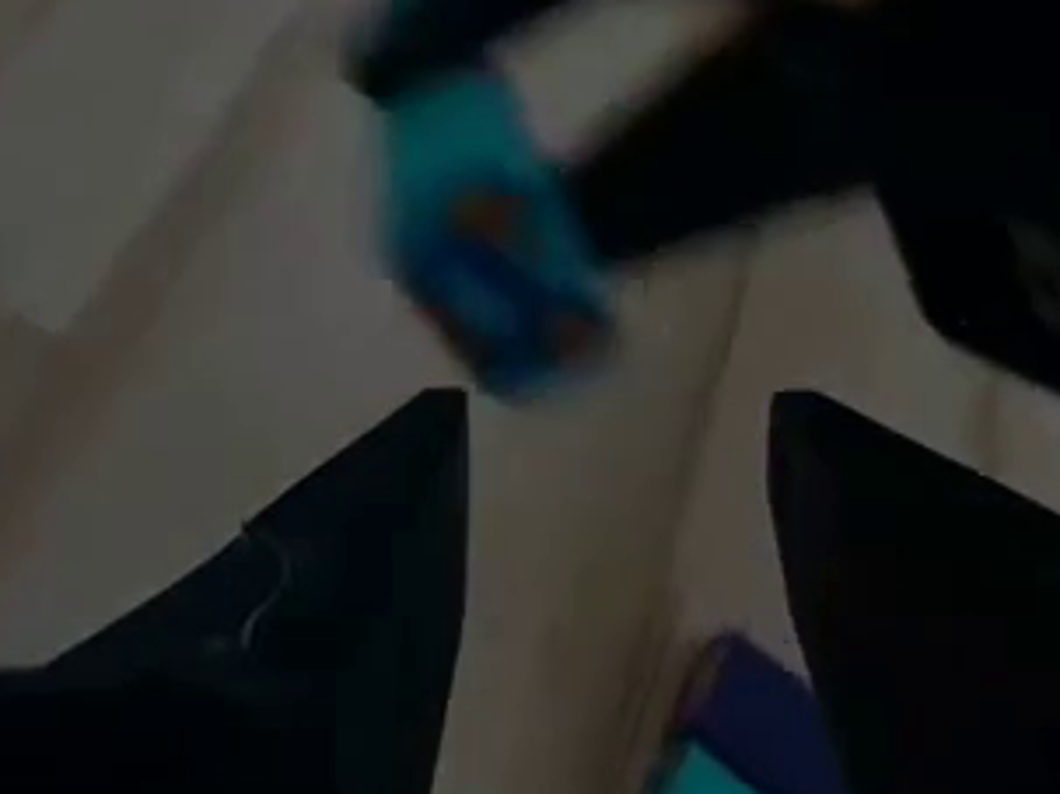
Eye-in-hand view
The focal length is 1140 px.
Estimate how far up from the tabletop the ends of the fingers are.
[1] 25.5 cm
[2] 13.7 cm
2
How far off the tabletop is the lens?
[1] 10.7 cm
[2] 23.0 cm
2
